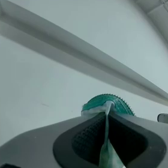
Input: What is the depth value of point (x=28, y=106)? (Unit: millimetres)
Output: 541mm
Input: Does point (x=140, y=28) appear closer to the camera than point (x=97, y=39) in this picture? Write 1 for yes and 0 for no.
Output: 0
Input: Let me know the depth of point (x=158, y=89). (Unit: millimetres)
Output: 1038mm
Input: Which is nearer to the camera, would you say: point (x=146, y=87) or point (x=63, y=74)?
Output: point (x=63, y=74)
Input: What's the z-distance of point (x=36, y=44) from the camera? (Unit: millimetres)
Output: 584mm
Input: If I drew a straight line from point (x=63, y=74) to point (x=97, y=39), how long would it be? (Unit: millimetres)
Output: 347mm
